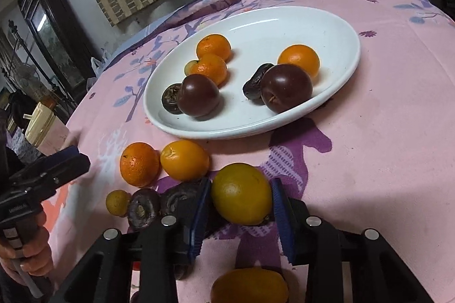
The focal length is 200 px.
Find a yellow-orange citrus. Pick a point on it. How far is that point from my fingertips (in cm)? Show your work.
Where the fingertips would meet: at (243, 188), depth ≈ 12.9 cm
Yellow-orange citrus: at (242, 193), depth ≈ 10.8 cm
Forward = object depth - fingertip depth = 10.8 - 12.9 = -2.1 cm
Right of the fingertips ≈ -0.1 cm
Down from the fingertips ≈ -0.3 cm
Total distance = √(forward² + right² + down²) = √((-2.1)² + (-0.1)² + (-0.3)²) = 2.1 cm
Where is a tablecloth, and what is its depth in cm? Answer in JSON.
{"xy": [402, 139], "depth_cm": 11.4}
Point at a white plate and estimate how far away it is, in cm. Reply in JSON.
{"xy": [305, 20], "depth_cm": 23.9}
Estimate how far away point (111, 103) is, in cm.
33.0
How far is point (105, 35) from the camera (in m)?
1.130
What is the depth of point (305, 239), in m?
0.070
